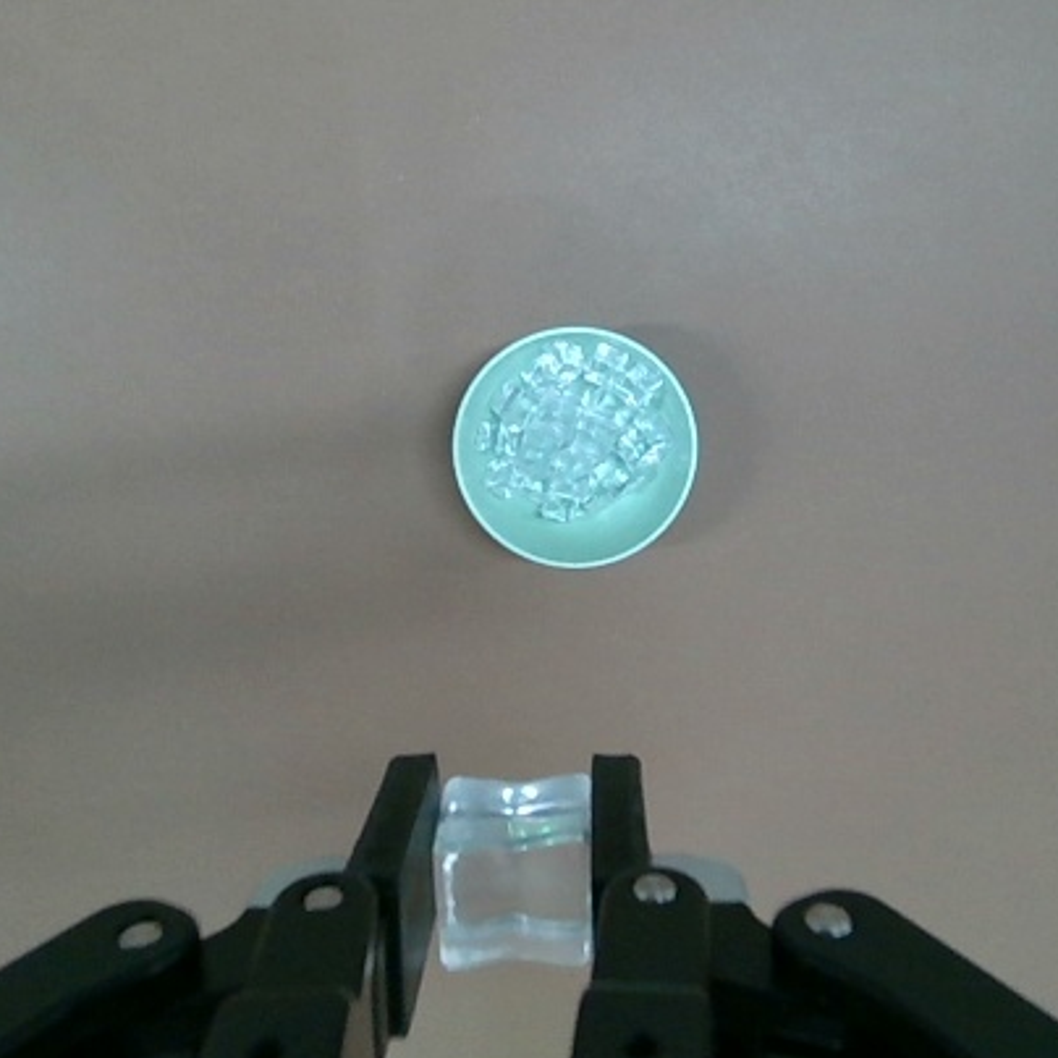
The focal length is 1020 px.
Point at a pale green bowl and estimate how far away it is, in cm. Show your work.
Pixel: (616, 530)
Opposite edges: (454, 447), (695, 447)
Apparent span = 695 - 454 = 241 px
Actual span ≈ 13.5 cm
Distance = focal length · actual span / apparent span = 1020 · 13.5 / 241 = 57.1 cm
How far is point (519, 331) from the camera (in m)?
0.60
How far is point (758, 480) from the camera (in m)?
0.62
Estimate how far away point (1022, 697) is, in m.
0.64
